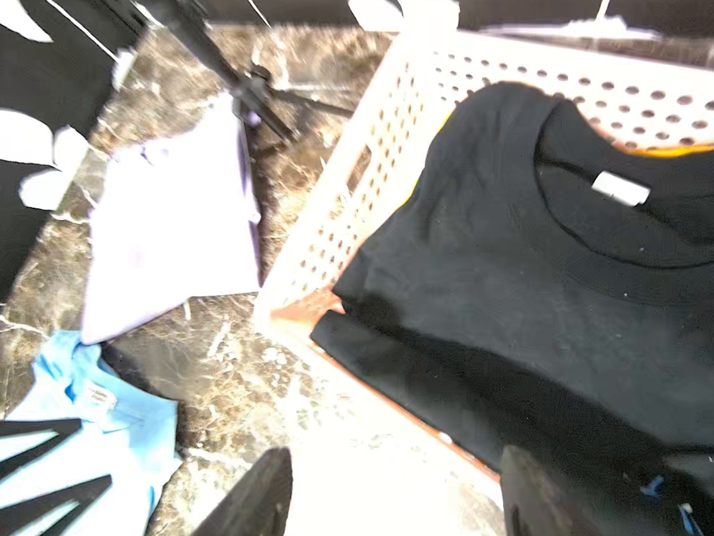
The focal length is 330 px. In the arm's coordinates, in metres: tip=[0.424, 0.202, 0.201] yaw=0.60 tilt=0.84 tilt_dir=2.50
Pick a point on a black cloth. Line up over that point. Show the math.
Black cloth: pixel (645, 342)
Going straight down, the gripper lands at: (454, 425)
Offset right in the picture ≈ 0.111 m
Offset up in the picture ≈ 0.044 m
Picture right, in the arm's axes = (cos(yaw), sin(yaw)) = (cos(0.60), sin(0.60)) = (0.825, 0.565)
Picture up, in the arm's axes = (-sin(yaw), cos(yaw)) = (-0.565, 0.825)
Move = offset right · picture right + offset up · picture up = 0.111 · (0.825, 0.565) + 0.044 · (-0.565, 0.825) = (0.067, 0.099) m
Target = tip + move = (0.424, 0.202) + (0.067, 0.099) = (0.491, 0.301) m
Distance to move = √(0.067² + 0.099²) = 0.120 m
Lined up before moving (within 0.02 m)? 0.120 ≥ 0.02, so no
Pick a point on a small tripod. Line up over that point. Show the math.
Small tripod: pixel (250, 87)
Going straight down, the gripper lands at: (454, 425)
Offset right in the picture ≈ -0.169 m
Offset up in the picture ≈ 0.262 m
Picture right, in the arm's axes = (cos(yaw), sin(yaw)) = (cos(0.60), sin(0.60)) = (0.825, 0.565)
Picture up, in the arm's axes = (-sin(yaw), cos(yaw)) = (-0.565, 0.825)
Move = offset right · picture right + offset up · picture up = -0.169 · (0.825, 0.565) + 0.262 · (-0.565, 0.825) = (-0.287, 0.121) m
Target = tip + move = (0.424, 0.202) + (-0.287, 0.121) = (0.137, 0.323) m
Distance to move = √((-0.287)² + 0.121²) = 0.311 m
Lined up before moving (within 0.02 m)? 0.311 ≥ 0.02, so no
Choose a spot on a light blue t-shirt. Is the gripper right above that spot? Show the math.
Light blue t-shirt: pixel (123, 444)
Going straight down, the gripper lands at: (454, 425)
Offset right in the picture ≈ -0.363 m
Offset up in the picture ≈ -0.036 m
Picture right, in the arm's axes = (cos(yaw), sin(yaw)) = (cos(0.60), sin(0.60)) = (0.825, 0.565)
Picture up, in the arm's axes = (-sin(yaw), cos(yaw)) = (-0.565, 0.825)
Move = offset right · picture right + offset up · picture up = -0.363 · (0.825, 0.565) + (-0.036) · (-0.565, 0.825) = (-0.279, -0.235) m
Target = tip + move = (0.424, 0.202) + (-0.279, -0.235) = (0.145, -0.033) m
Distance to move = √((-0.279)² + (-0.235)²) = 0.365 m
Lined up (within 0.02 m)? 0.365 ≥ 0.02, so no
